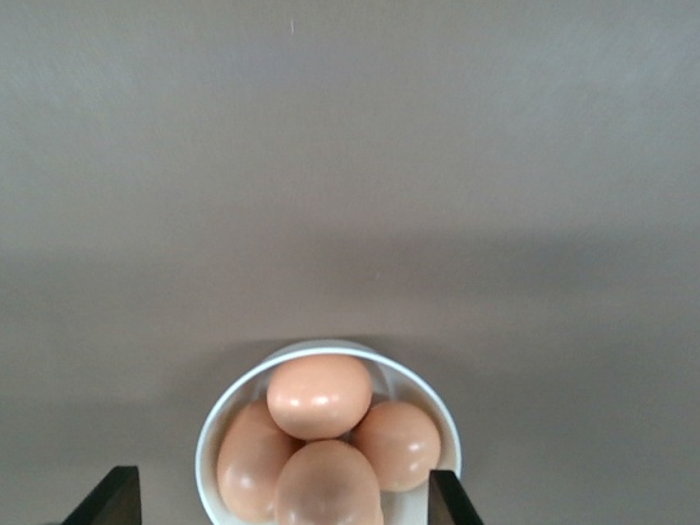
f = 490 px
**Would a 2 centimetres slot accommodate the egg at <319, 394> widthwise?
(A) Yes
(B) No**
(B)

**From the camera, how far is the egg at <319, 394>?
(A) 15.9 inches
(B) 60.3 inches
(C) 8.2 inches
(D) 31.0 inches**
(C)

